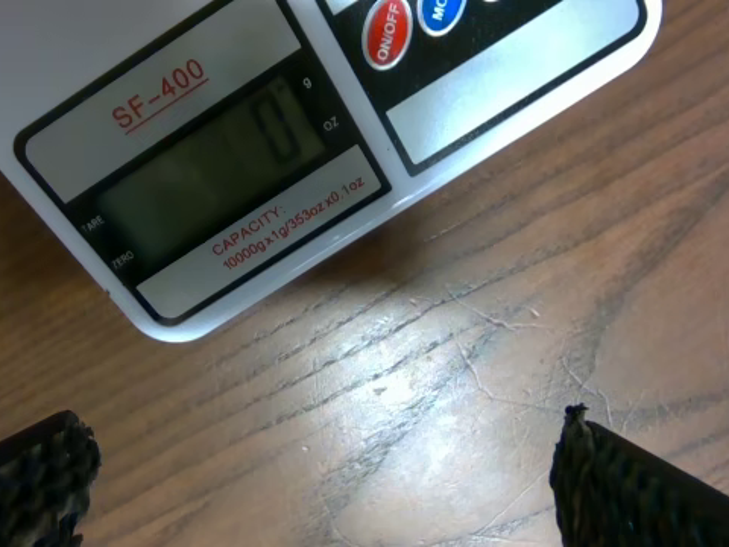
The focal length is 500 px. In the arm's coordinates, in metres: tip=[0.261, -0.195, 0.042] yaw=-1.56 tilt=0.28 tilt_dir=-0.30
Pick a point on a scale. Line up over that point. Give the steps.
Scale: pixel (213, 134)
Where the gripper would land: (310, 352)
Gap right in the image ≈ -0.024 m
Gap up in the image ≈ 0.061 m
Image right, in the arm's axes = (cos(yaw), sin(yaw)) = (cos(-1.56), sin(-1.56)) = (0.011, -1.000)
Image up, in the arm's axes = (-sin(yaw), cos(yaw)) = (1.000, 0.011)
Move = gap right × image right + gap up × image up = -0.024 × (0.011, -1.000) + 0.061 × (1.000, 0.011) = (0.061, 0.025) m
Target = tip + move = (0.261, -0.195) + (0.061, 0.025) = (0.322, -0.170) m
Length of the move = √(0.061² + 0.025²) = 0.066 m
Lined up before the move (within 0.02 m)? 0.066 ≥ 0.02, so no
